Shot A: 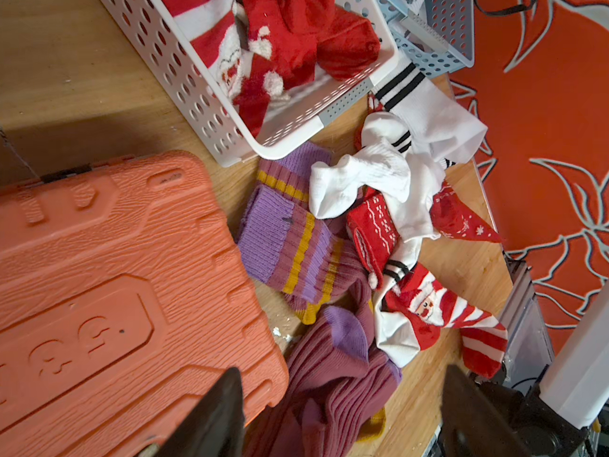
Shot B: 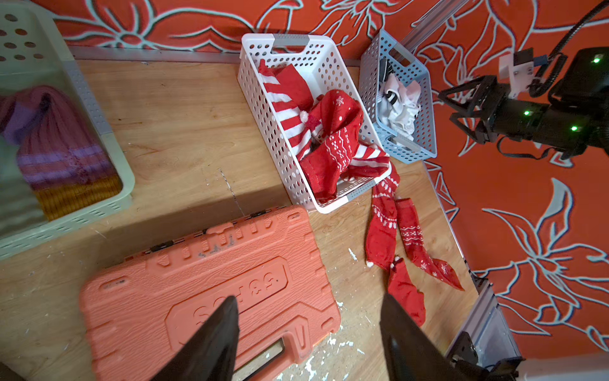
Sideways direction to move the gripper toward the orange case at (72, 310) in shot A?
left

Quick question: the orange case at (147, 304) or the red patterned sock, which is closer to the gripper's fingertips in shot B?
the orange case

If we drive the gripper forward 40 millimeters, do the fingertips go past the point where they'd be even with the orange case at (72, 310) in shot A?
nope

